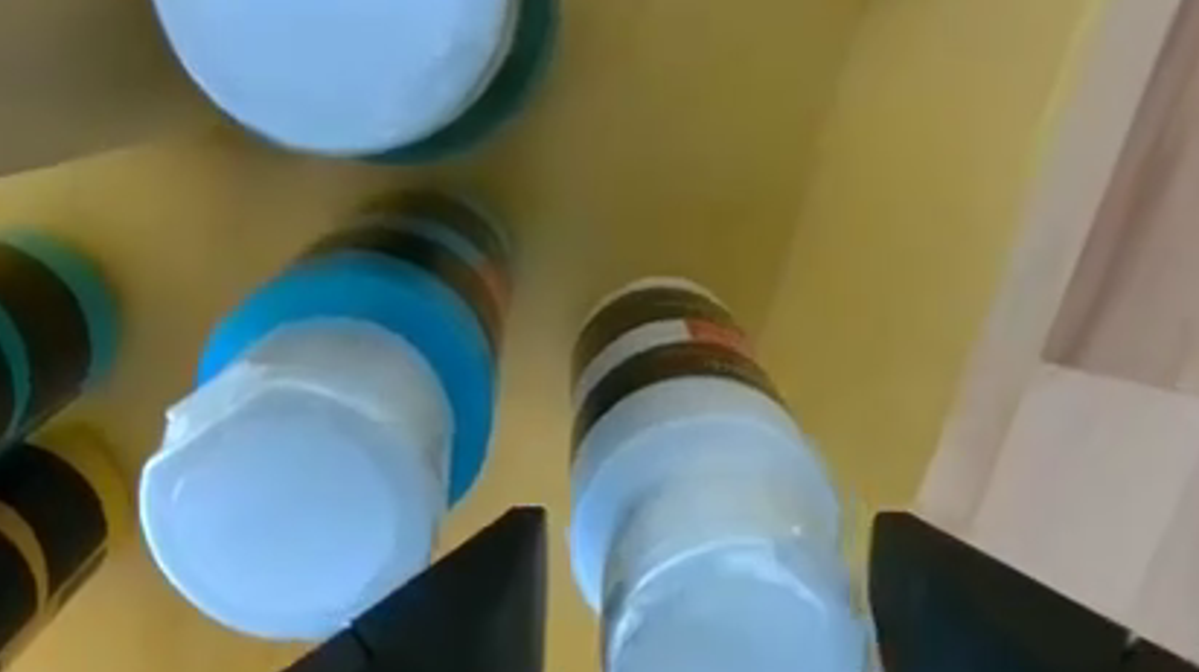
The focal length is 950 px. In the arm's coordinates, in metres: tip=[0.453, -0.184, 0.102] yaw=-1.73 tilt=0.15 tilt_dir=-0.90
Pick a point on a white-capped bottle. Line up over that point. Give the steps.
White-capped bottle: at (702, 574)
Where the gripper would land: (710, 570)
Gap right in the image: about -0.005 m
Gap up in the image: about 0.008 m
Image right, in the arm's axes = (cos(yaw), sin(yaw)) = (cos(-1.73), sin(-1.73)) = (-0.159, -0.987)
Image up, in the arm's axes = (-sin(yaw), cos(yaw)) = (0.987, -0.159)
Move = gap right * image right + gap up * image up = -0.005 * (-0.159, -0.987) + 0.008 * (0.987, -0.159) = (0.009, 0.004) m
New position = tip + move = (0.453, -0.184) + (0.009, 0.004) = (0.462, -0.180) m
Length of the move = sqrt(0.009^2 + 0.004^2) = 0.010 m
Lined up already (within 0.02 m)? 0.010 < 0.02, so yes
